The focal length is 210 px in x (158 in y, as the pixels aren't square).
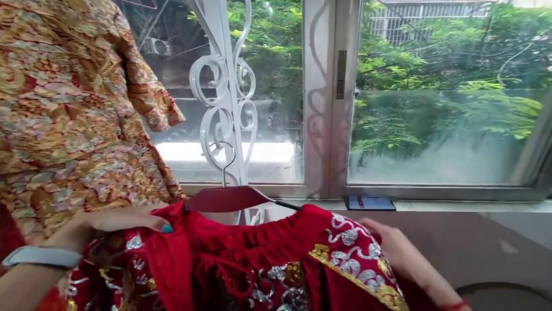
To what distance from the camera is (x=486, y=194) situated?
768mm

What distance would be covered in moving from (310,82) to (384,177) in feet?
1.762

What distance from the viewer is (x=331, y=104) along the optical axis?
0.627 m

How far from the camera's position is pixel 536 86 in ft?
6.389

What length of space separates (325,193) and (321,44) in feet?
2.191

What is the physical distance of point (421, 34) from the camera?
4252mm

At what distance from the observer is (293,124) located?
0.714m

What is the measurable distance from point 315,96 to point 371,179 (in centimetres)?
45.9

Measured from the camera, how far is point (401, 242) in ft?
1.106

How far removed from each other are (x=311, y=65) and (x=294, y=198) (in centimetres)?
64.9

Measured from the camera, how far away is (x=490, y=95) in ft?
4.873

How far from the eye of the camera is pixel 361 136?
2.470 meters

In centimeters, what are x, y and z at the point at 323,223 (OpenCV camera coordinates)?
(6.7, 12.2, 31.2)

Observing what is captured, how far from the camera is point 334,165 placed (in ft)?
2.510

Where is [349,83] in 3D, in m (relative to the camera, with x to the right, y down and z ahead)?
(0.219, -0.284, 0.582)

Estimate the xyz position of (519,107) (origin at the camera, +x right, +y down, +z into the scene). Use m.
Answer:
(2.108, -0.523, 1.513)

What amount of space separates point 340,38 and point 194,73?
0.479 m
